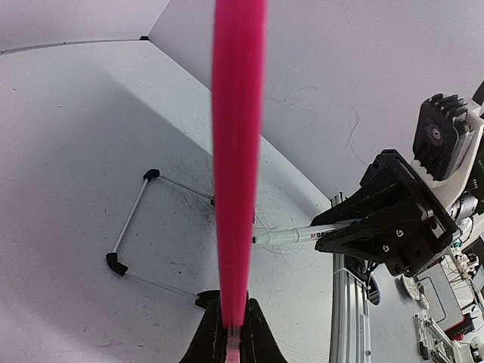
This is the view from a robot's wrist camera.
(1) In the end effector's frame, what displacement reaches the pink strip, in millimeters? No need to be exact.
Solution: For the jaws to reach the pink strip, they need to travel 0 mm right, 90 mm up and 28 mm back.
